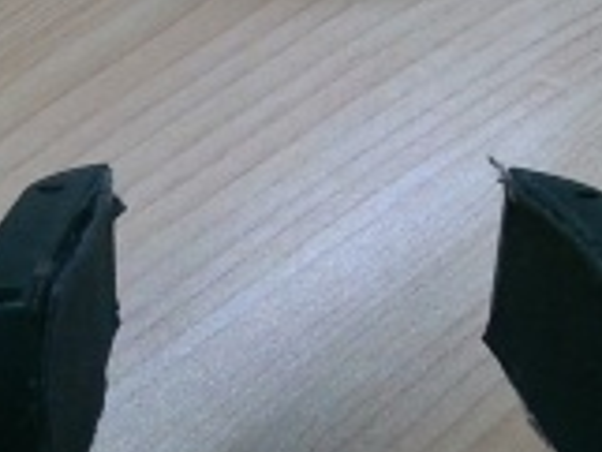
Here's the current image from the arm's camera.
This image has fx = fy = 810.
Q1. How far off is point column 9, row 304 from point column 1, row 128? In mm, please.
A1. Best guess: 106 millimetres.

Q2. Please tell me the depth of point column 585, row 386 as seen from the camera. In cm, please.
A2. Roughly 8.4 centimetres from the viewpoint.

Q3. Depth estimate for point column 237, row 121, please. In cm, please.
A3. Around 16.6 centimetres.

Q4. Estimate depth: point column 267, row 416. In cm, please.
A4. I'd estimate 13.3 centimetres.

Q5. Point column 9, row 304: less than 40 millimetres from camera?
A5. no

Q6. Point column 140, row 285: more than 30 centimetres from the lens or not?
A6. no

